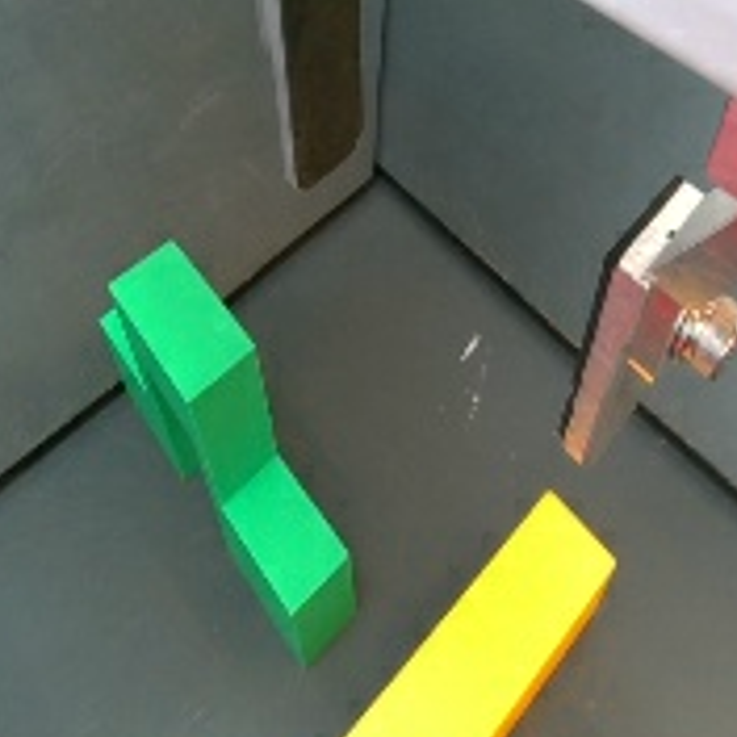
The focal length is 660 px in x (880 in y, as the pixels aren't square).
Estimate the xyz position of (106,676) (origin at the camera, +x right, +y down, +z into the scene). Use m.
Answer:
(-0.116, 0.103, 0.291)

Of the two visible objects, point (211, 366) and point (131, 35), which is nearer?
point (211, 366)

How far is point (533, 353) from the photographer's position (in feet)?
1.22

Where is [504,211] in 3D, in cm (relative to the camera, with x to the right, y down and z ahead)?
(7.9, -6.8, 37.8)

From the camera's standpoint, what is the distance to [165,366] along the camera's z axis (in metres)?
0.24

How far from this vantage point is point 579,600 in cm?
26.1

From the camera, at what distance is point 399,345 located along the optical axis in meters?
0.38

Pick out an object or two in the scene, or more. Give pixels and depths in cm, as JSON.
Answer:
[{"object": "green stepped block", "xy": [224, 429], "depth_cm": 25.6}]

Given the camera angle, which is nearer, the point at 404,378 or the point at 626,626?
the point at 626,626

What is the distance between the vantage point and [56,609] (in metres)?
0.31

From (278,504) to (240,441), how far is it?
2.7cm

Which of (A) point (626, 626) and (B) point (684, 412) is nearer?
(A) point (626, 626)

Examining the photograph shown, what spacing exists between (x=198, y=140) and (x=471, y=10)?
6.31 inches

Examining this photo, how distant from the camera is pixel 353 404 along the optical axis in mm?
360

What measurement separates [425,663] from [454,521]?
80 mm

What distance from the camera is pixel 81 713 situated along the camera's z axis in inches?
11.16

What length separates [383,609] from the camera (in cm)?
30.2

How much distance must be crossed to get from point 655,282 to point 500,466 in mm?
237
